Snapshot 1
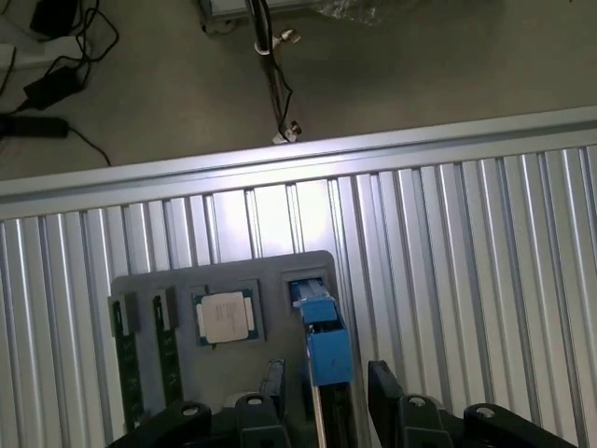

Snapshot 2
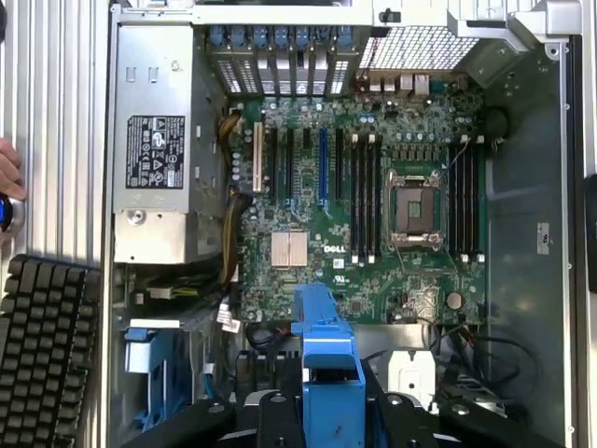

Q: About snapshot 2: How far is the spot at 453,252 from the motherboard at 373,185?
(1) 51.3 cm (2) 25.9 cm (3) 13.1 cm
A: 3
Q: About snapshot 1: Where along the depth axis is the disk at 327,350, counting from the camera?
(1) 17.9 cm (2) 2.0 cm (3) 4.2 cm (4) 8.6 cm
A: 1
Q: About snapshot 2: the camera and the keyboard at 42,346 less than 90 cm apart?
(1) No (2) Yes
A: 2
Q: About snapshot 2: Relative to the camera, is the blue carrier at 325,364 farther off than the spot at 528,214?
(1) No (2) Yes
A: 1
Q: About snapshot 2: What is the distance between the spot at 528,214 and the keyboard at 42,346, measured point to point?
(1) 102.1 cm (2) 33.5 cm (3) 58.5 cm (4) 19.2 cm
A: 3
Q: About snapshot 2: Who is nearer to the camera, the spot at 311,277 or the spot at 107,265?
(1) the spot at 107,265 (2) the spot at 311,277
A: 1
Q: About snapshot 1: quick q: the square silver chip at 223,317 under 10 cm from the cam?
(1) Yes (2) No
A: 2
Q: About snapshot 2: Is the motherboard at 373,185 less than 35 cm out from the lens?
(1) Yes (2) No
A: 2
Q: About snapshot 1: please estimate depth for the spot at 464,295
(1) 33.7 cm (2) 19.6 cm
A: 1
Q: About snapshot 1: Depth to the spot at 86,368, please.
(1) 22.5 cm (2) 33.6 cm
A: 2
